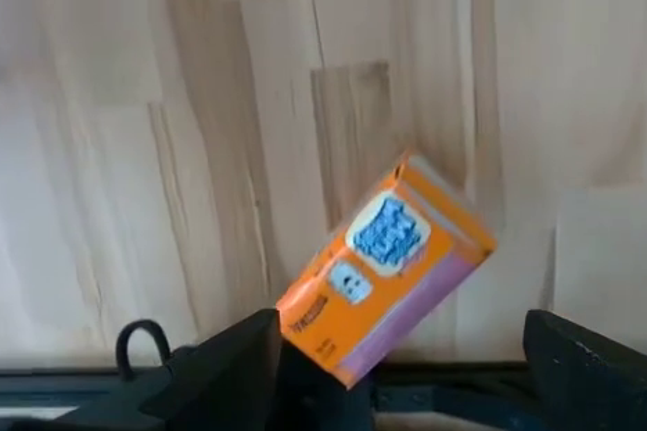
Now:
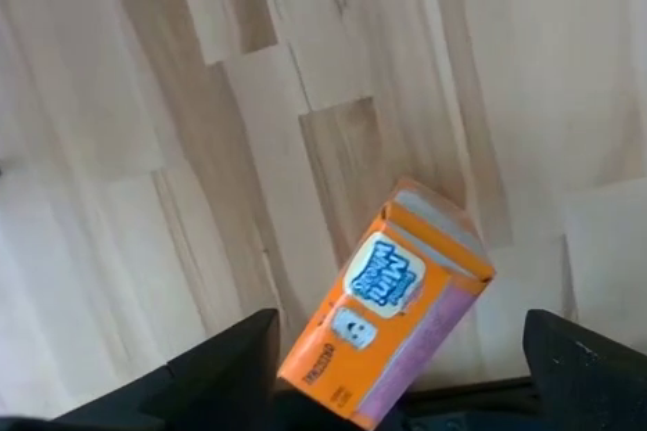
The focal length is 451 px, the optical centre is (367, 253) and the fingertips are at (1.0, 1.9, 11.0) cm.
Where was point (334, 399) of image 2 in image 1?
[320, 350]
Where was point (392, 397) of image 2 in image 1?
[376, 356]
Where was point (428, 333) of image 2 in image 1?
[422, 297]
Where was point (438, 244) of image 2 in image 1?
[446, 210]
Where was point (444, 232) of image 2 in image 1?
[453, 199]
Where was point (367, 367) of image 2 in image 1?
[358, 323]
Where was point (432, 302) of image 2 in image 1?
[432, 267]
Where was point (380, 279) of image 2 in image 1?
[384, 236]
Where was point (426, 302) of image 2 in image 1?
[425, 266]
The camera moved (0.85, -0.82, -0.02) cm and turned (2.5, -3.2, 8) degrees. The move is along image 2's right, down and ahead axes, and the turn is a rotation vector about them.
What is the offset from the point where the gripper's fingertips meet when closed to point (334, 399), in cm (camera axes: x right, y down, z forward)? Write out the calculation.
Same point in image 1: (320, 350)
Lens distortion: small
With the camera's turn undone = (320, 350) rotated by (-2.5, 3.2, -8) degrees = (360, 374)
Parallax in x = 360 - 334 = 26 px
Pixels from centre = 360 - 367 = -7 px
Depth = (focal length * move right - pixels from centre * move ahead) / parallax = (451 * 0.85 - (-7) * (-0.02)) / 26 = (383.35 - 0.14) / 26 = 383.21 / 26 = 14.7 cm
Right of the camera = (x - centre x) * depth / focal length = (334 - 367) * 14.7 / 451 = -1.1 cm
Down from the camera = (y - centre y) * depth / focal length = (399 - 253) * 14.7 / 451 = 4.8 cm
From the fingertips = (right, down, depth) - fingertips = (-1.1, 4.8, 14.7) - (1.0, 1.9, 11.0) = (-2.1, 2.9, 3.7) cm
Is that point where the fingertips would close? no
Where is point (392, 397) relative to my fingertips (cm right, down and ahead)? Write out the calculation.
Same point in image 1: (376, 356)
Lens distortion: small
With the camera's turn undone = (376, 356) rotated by (-2.5, 3.2, -8) degrees = (417, 373)
Parallax in x = 417 - 392 = 25 px
Pixels from centre = 417 - 367 = 50 px
Depth = (focal length * move right - pixels from centre * move ahead) / parallax = (451 * 0.85 - 50 * (-0.02)) / 25 = (383.35 - (-1)) / 25 = 384.35 / 25 = 15.4 cm
Right of the camera = (x - centre x) * depth / focal length = (392 - 367) * 15.4 / 451 = 0.9 cm
Down from the camera = (y - centre y) * depth / focal length = (397 - 253) * 15.4 / 451 = 4.9 cm
From the fingertips = (right, down, depth) - fingertips = (0.9, 4.9, 15.4) - (1.0, 1.9, 11.0) = (-0.1, 3.0, 4.4) cm
Is that point where the fingertips would close? no
